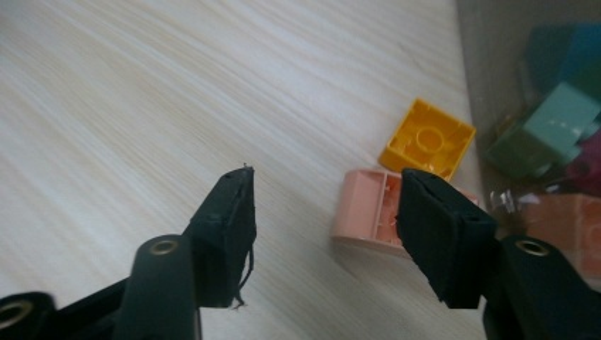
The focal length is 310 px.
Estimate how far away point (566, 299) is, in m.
0.051
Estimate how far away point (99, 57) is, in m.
0.186
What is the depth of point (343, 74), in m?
0.180
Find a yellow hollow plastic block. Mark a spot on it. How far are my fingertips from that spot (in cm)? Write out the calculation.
Where the fingertips would meet: pixel (324, 187), depth ~ 11.2 cm
Yellow hollow plastic block: pixel (428, 143), depth ~ 14.7 cm
Ahead = object depth - fingertip depth = 14.7 - 11.2 = 3.5 cm
Right of the fingertips ~ 5.3 cm
Down from the fingertips ~ -1.9 cm
Total distance = sqrt(ahead**2 + right**2 + down**2) = sqrt(3.5**2 + 5.3**2 + (-1.9)**2) = 6.6 cm
